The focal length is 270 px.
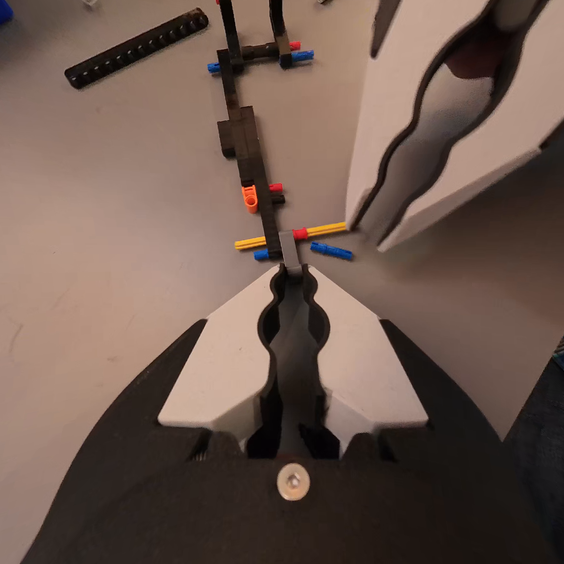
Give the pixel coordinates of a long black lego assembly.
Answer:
(249,149)

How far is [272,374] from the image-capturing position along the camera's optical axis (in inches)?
2.90

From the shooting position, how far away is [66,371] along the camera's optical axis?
0.144m

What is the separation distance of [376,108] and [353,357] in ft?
0.306

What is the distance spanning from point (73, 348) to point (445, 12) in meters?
0.210

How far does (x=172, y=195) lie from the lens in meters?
0.170

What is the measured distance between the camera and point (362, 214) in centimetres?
12.7

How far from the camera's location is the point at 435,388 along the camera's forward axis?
0.067m

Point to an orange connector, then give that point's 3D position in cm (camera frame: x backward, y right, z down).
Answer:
(250,199), at (-16.2, -1.8, -4.8)

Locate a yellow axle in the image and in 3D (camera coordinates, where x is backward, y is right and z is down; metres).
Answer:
(325,229), at (-0.156, 0.026, -0.030)

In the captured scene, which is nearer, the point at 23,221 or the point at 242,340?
the point at 242,340

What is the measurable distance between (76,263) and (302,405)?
14.9cm

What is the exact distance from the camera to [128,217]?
167mm

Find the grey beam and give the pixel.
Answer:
(288, 249)

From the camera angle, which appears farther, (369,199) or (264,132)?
(264,132)

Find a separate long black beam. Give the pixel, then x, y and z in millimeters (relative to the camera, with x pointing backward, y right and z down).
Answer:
[134,48], at (-193, -97, -155)

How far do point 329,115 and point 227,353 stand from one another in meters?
0.174

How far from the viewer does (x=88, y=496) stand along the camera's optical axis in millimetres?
51

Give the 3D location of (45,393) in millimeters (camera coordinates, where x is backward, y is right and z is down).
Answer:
(-141, -120, 58)

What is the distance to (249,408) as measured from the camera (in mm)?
66

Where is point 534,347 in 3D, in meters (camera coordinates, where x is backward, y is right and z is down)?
(-0.139, 0.140, 0.036)

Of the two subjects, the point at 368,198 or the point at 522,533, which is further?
the point at 368,198
